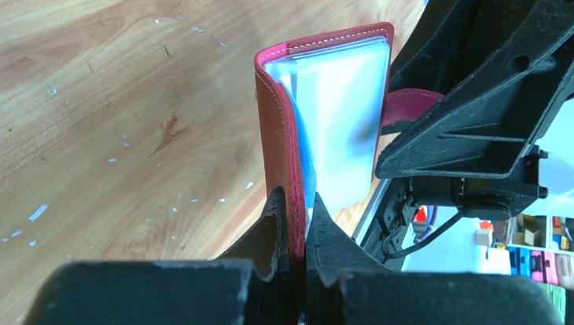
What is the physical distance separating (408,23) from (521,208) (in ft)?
0.978

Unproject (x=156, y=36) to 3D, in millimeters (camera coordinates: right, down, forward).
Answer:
(-74, -72, 193)

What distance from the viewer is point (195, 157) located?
213 millimetres

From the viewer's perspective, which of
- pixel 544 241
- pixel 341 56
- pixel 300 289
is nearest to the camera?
pixel 300 289

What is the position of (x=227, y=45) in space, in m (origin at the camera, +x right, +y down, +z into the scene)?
(-0.041, -0.080, 0.232)

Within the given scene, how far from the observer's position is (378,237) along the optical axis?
0.396m

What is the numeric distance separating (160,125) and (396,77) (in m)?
0.136

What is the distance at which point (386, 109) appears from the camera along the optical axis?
7.28 inches

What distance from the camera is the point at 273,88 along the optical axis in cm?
11.5

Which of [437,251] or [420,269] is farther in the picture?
[437,251]

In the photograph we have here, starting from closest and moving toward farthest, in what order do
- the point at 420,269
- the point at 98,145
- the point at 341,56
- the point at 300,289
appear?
the point at 300,289
the point at 341,56
the point at 98,145
the point at 420,269

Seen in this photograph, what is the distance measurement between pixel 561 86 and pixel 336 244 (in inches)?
5.68

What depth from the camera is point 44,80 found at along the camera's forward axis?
0.505 feet

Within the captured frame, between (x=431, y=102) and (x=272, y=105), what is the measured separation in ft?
0.345

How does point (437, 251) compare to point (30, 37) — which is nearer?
point (30, 37)

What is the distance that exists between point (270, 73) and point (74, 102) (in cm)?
9.8

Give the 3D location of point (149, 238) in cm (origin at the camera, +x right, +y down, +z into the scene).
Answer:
(-7.6, 4.2, 19.0)

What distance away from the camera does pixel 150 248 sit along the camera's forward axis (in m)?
0.191

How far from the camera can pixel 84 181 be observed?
16.6 centimetres

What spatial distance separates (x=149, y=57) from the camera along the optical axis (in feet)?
0.625

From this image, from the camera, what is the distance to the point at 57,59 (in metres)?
0.158

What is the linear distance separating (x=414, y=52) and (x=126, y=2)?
15.8 cm

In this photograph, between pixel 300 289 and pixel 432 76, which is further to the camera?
pixel 432 76
